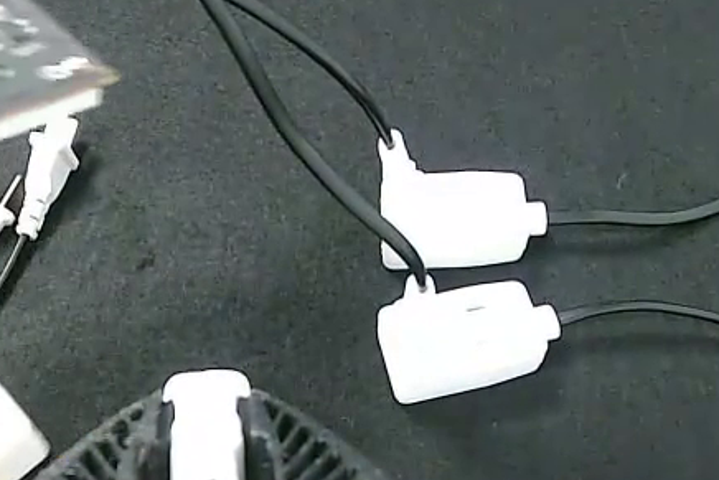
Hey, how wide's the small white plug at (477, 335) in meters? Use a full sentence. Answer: In reality, the small white plug at (477, 335) is 0.032 m wide.
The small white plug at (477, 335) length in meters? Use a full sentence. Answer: The physical length of the small white plug at (477, 335) comes to roughly 0.056 m.
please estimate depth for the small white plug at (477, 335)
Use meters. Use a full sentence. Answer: Along the camera's viewing axis, the small white plug at (477, 335) is 0.235 m out.
